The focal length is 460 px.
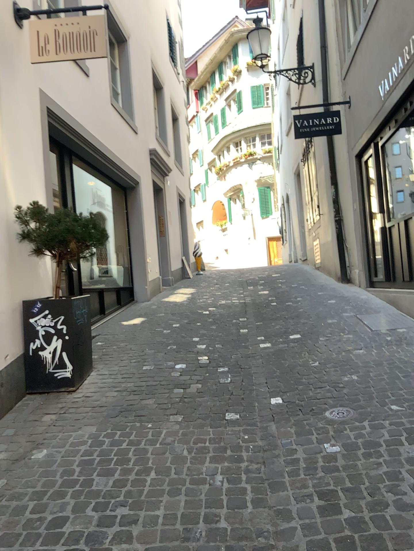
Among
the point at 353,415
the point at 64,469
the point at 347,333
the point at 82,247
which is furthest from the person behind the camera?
the point at 347,333

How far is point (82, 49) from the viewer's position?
13.8 feet

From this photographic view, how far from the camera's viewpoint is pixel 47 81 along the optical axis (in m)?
4.68

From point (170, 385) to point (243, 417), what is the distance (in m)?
0.89

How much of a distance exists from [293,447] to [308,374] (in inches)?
47.4

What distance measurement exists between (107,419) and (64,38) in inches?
132

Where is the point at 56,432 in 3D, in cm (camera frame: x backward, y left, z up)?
(-297, 97, -102)

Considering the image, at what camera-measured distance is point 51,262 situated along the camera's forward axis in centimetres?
448

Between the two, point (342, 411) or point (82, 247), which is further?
point (82, 247)

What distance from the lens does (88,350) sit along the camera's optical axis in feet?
13.4

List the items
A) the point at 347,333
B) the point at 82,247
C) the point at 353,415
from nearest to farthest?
the point at 353,415
the point at 82,247
the point at 347,333

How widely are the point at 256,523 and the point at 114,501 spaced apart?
2.24 feet

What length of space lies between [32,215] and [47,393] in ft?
4.72

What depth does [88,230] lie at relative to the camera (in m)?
3.94

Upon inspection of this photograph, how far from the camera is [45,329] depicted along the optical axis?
12.3 feet

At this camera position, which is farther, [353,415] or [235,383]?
[235,383]

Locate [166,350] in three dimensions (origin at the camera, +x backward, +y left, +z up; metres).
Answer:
(-4.74, 0.43, -0.79)

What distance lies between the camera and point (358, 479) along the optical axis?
2193 millimetres

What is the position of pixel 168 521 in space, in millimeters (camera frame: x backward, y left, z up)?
(-2006, 172, -1072)

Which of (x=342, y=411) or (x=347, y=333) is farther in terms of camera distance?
(x=347, y=333)

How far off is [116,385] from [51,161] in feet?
8.36

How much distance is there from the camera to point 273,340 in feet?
15.8

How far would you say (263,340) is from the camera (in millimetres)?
4867
